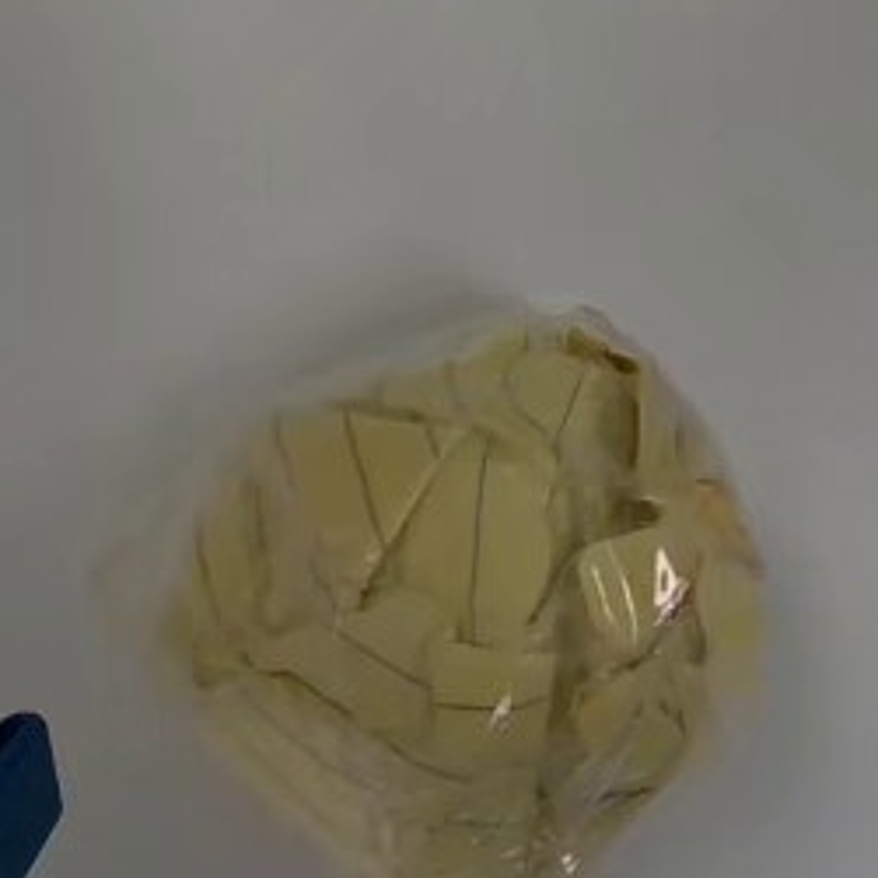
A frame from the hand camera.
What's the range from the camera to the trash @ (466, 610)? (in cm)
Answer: 13.0 centimetres
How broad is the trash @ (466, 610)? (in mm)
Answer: 58 millimetres
